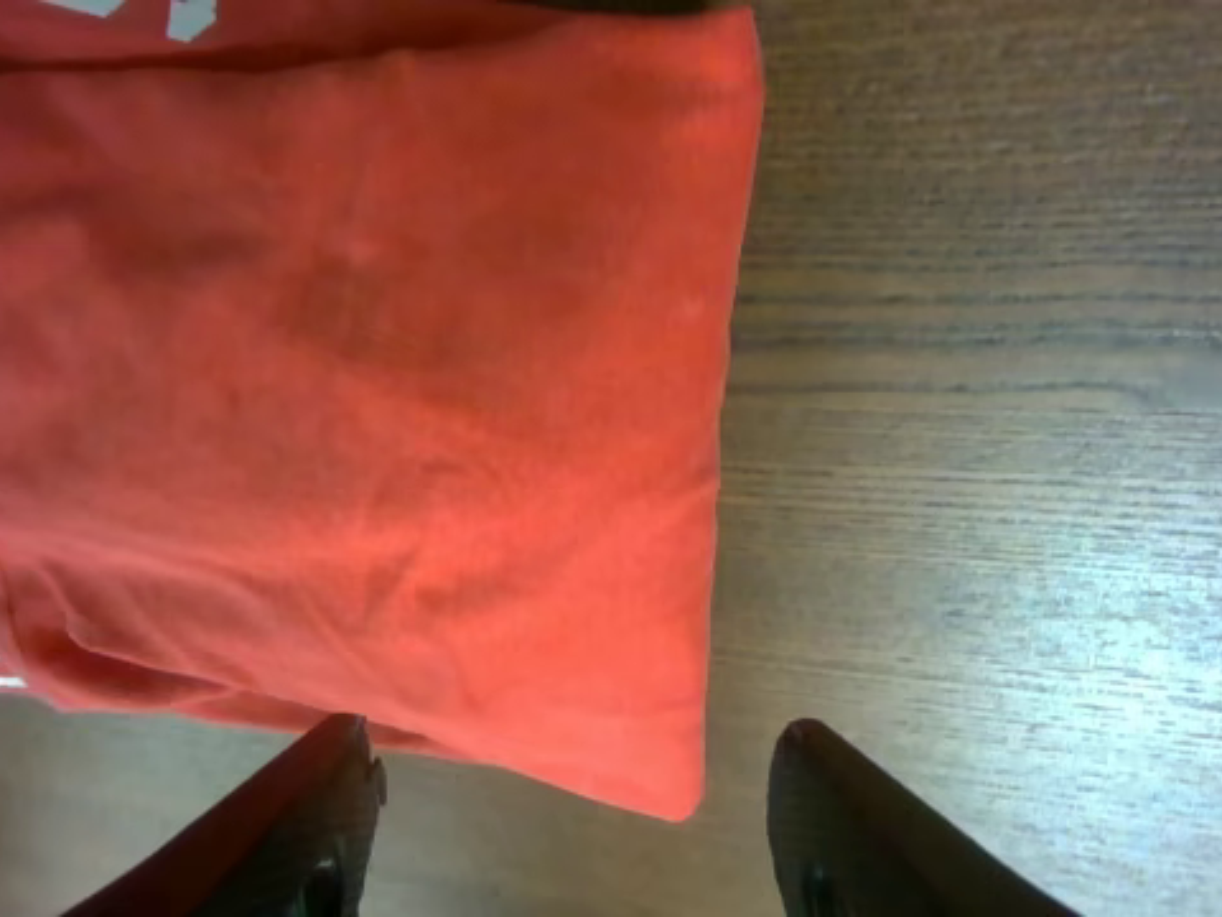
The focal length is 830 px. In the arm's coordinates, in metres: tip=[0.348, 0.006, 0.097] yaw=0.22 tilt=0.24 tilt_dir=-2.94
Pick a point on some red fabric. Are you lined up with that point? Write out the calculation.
Red fabric: pixel (268, 385)
Spot straight below the gripper: (666, 477)
Offset right in the picture ~ -0.084 m
Offset up in the picture ~ 0.013 m
Picture right, in the arm's axes = (cos(yaw), sin(yaw)) = (cos(0.22), sin(0.22)) = (0.976, 0.218)
Picture up, in the arm's axes = (-sin(yaw), cos(yaw)) = (-0.218, 0.976)
Move = offset right * picture right + offset up * picture up = -0.084 * (0.976, 0.218) + 0.013 * (-0.218, 0.976) = (-0.085, -0.006) m
New position = tip + move = (0.348, 0.006) + (-0.085, -0.006) = (0.263, 0.000) m
Length of the move = sqrt((-0.085)**2 + (-0.006)**2) = 0.085 m
Lined up (within 0.02 m)? 0.085 >= 0.02, so no
